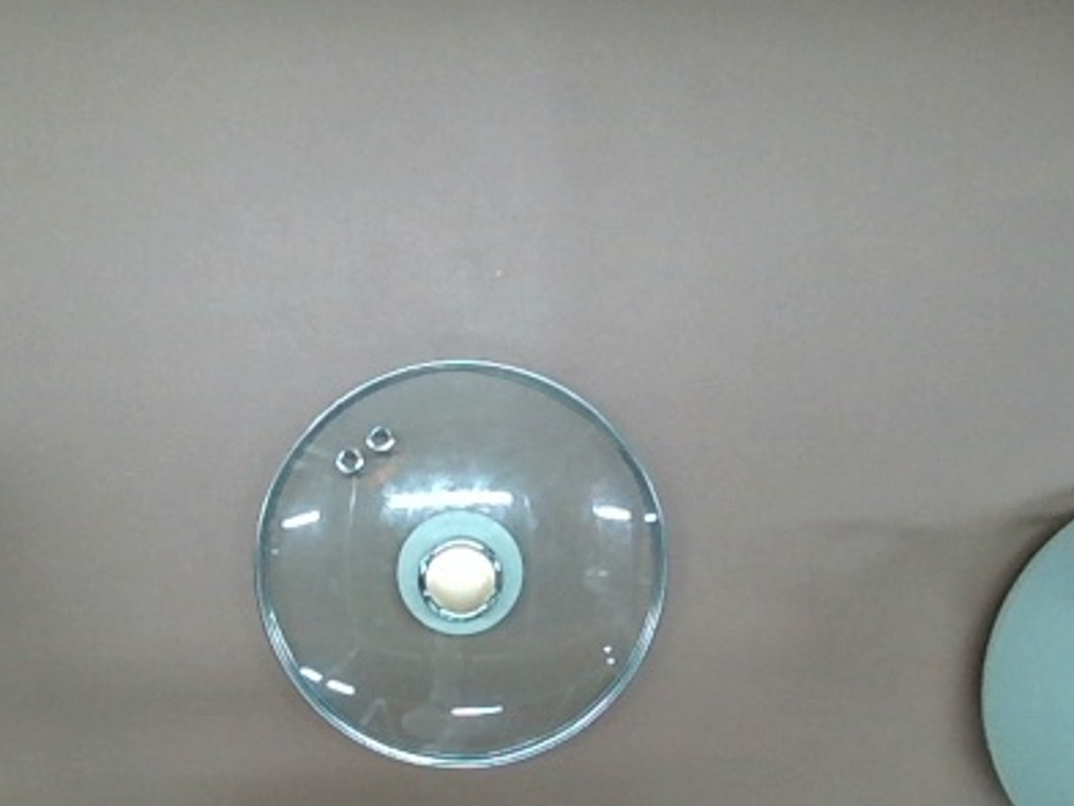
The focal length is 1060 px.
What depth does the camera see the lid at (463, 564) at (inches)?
about 24.0 in
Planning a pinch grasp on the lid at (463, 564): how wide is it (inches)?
about 9.5 in
